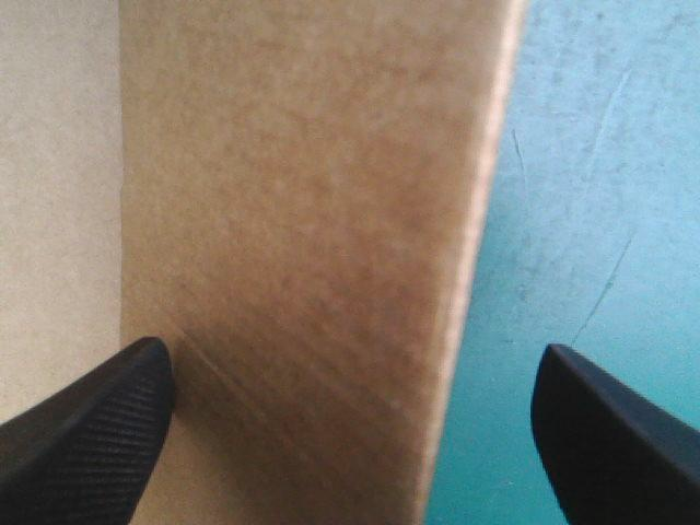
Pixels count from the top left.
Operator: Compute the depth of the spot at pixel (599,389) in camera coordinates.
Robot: Around 9.7 cm
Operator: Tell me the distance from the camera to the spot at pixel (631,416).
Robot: Around 8.9 cm
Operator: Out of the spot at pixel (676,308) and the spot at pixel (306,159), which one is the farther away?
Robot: The spot at pixel (676,308)
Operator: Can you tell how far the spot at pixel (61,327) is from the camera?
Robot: Around 19.0 cm
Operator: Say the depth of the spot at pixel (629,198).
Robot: Around 16.9 cm
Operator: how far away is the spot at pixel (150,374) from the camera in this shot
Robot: Around 10.9 cm
